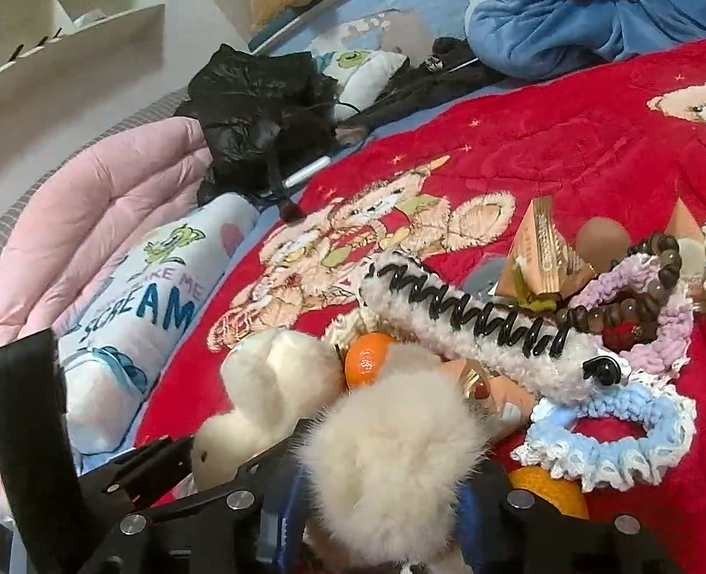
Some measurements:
<question>whats closer to the camera the fluffy pompom at [386, 456] or the spot at [594, 113]</question>
<answer>the fluffy pompom at [386, 456]</answer>
<question>Depth of the spot at [349, 78] from the viewer? Roughly is fine.</question>
<answer>102 cm</answer>
<question>Judging by depth only, is the spot at [134, 218] nearer to the viewer than the spot at [400, 255]? Answer yes or no.</question>
<answer>no</answer>
<question>What is the depth value of the spot at [88, 231]? Roughly is fine.</question>
<answer>78 cm</answer>
<question>Can you estimate how far the spot at [134, 218] is from the fluffy pompom at [386, 456]? Roughly is fine.</question>
<answer>104 cm</answer>
<question>Okay, the spot at [159, 329] versus the spot at [286, 90]: which one's closer to the camera?</question>
<answer>the spot at [159, 329]</answer>
